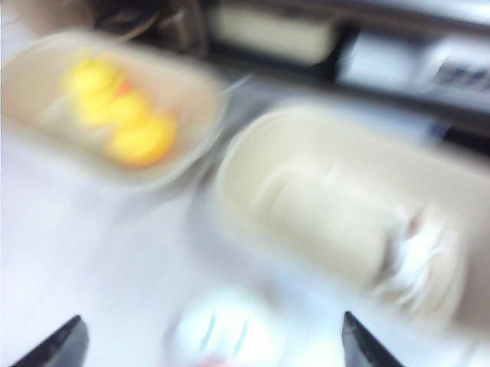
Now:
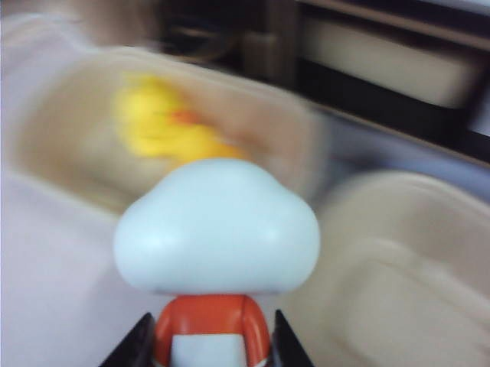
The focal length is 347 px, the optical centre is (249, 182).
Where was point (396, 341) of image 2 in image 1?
[305, 218]
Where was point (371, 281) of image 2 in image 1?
[286, 183]
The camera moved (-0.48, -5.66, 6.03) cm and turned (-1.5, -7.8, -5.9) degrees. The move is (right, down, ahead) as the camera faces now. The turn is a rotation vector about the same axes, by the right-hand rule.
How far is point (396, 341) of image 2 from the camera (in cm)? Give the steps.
Same point in image 1: (305, 218)
Lens distortion: small
Without the rotation = (305, 218) rotated by (1.5, 7.8, 5.9) degrees = (351, 218)
Disparity in y = 218 - 341 = -123 px
Pixels from centre = 218 - 182 = 36 px
Depth = (focal length * move down - pixels from centre * move ahead) / disparity = (347 * (-5.66) - 36 * 6.03) / (-123) = (-1964.02 - 217.08) / (-123) = -2181.1 / (-123) = 17.7 cm
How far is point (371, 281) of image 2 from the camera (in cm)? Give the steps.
Same point in image 1: (286, 183)
Lens distortion: small
Without the rotation = (286, 183) rotated by (1.5, 7.8, 5.9) degrees = (335, 180)
Disparity in y = 180 - 281 = -101 px
Pixels from centre = 180 - 182 = -2 px
Depth = (focal length * move down - pixels from centre * move ahead) / disparity = (347 * (-5.66) - (-2) * 6.03) / (-101) = (-1964.02 - (-12.06)) / (-101) = -1951.96 / (-101) = 19.3 cm
